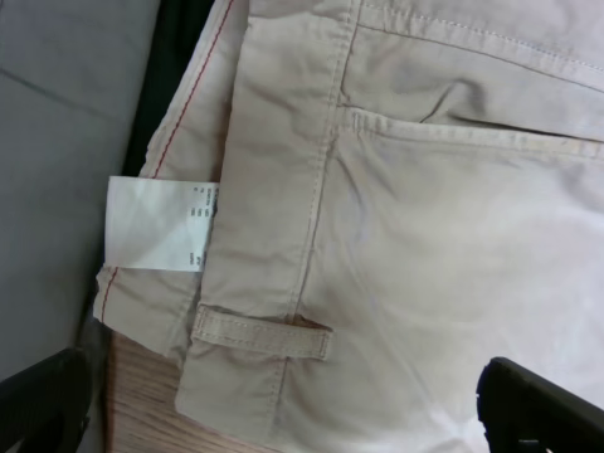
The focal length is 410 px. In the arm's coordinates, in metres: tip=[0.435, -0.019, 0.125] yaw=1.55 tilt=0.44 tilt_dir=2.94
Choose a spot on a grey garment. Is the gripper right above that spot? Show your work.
Grey garment: pixel (14, 73)
Going straight down, the gripper lands at: (268, 292)
Error right in the picture: about -0.114 m
Error up in the picture: about 0.099 m
Picture right, in the arm's axes = (cos(yaw), sin(yaw)) = (cos(1.55), sin(1.55)) = (0.021, 1.000)
Picture up, in the arm's axes = (-sin(yaw), cos(yaw)) = (-1.000, 0.021)
Move = error right * picture right + error up * picture up = -0.114 * (0.021, 1.000) + 0.099 * (-1.000, 0.021) = (-0.101, -0.112) m
Target = tip + move = (0.435, -0.019) + (-0.101, -0.112) = (0.334, -0.131) m
Length of the move = sqrt((-0.101)^2 + (-0.112)^2) = 0.151 m
Lined up (within 0.02 m)? 0.151 >= 0.02, so no
